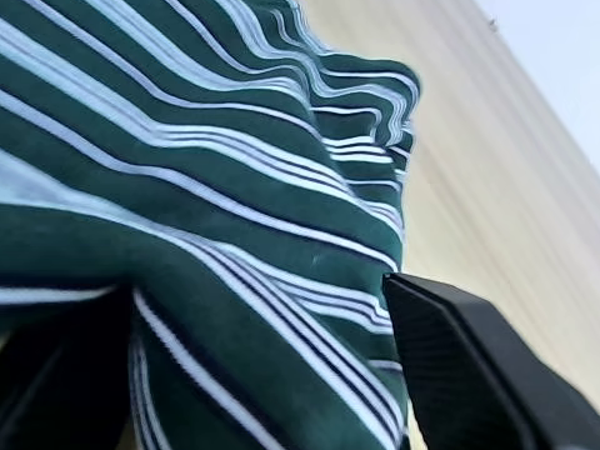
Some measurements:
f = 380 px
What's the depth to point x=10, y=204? Estimated at 2.8 inches.
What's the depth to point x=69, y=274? Estimated at 2.7 inches.
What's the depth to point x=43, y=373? Estimated at 2.2 inches.
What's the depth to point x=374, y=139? Estimated at 7.8 inches.
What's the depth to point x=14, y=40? Estimated at 4.0 inches.
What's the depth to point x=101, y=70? Estimated at 4.6 inches.
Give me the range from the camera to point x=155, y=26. Somewhere near 5.5 inches.
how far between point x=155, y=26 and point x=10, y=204 About 3.9 inches.
